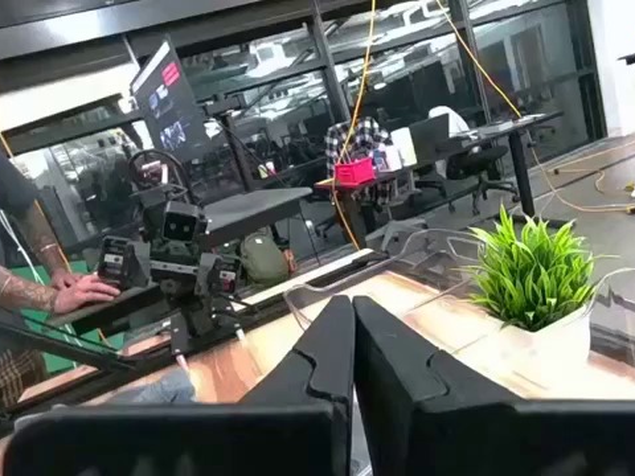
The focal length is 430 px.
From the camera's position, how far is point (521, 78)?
169.58 inches

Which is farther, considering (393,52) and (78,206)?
(393,52)

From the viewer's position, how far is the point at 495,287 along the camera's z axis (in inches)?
15.88

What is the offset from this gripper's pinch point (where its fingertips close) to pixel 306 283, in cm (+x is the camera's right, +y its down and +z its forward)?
(-3.4, 7.5, 77.6)

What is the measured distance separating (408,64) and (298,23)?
42.01 inches

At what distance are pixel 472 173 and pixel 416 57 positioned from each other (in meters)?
1.211

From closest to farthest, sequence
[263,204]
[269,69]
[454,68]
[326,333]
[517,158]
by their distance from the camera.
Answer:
1. [326,333]
2. [263,204]
3. [517,158]
4. [269,69]
5. [454,68]

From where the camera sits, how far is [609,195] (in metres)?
3.231

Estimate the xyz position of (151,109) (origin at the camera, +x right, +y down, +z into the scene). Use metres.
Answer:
(-0.554, -0.429, 1.419)

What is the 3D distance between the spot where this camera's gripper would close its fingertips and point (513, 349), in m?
0.373

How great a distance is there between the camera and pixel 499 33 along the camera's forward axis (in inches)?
164.13

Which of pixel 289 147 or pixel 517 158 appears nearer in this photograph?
pixel 517 158

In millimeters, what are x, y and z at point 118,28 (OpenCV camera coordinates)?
(-1444, -1518, 3074)

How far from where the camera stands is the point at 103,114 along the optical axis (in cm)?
326.2

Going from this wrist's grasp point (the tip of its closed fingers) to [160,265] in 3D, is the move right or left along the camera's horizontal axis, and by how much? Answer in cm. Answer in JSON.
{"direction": "left", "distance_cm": 22.4}

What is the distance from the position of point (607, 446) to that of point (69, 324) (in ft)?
3.903

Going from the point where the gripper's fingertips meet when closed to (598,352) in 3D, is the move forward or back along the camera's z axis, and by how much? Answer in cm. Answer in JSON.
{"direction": "forward", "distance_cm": 31.0}

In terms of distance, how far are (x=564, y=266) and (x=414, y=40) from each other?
4.051 meters

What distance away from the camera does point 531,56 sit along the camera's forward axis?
4.310 m

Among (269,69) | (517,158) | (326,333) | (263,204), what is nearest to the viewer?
(326,333)

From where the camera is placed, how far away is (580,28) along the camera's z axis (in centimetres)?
440.9

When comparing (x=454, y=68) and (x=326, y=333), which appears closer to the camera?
(x=326, y=333)

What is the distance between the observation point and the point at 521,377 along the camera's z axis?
1.417 feet

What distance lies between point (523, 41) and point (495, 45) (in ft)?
1.088

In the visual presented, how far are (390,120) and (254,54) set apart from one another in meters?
1.340

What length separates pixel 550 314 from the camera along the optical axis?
0.383 meters

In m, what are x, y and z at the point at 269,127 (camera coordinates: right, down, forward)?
(-0.418, -0.951, 3.693)
